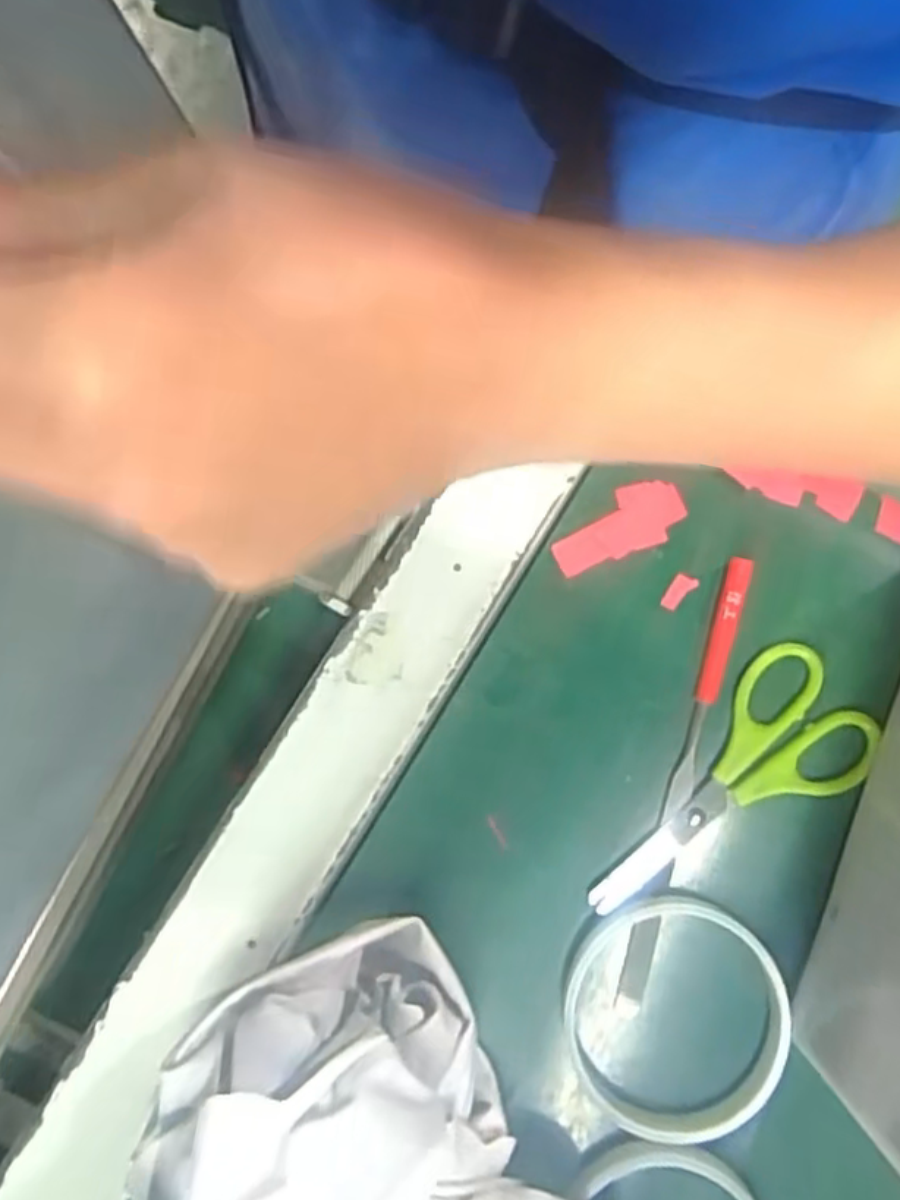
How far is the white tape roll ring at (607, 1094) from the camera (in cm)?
34.2
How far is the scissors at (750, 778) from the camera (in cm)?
35.9
